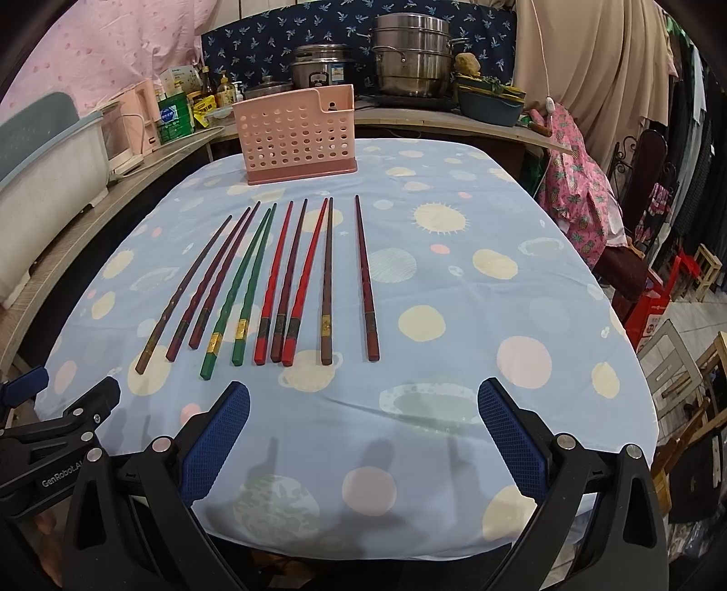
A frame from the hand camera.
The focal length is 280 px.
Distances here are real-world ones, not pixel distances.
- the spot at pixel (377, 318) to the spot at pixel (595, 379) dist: 19 centimeters
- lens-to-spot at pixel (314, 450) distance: 15 centimeters
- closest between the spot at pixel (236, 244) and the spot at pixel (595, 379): The spot at pixel (595, 379)
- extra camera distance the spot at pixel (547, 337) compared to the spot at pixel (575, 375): 3 centimeters
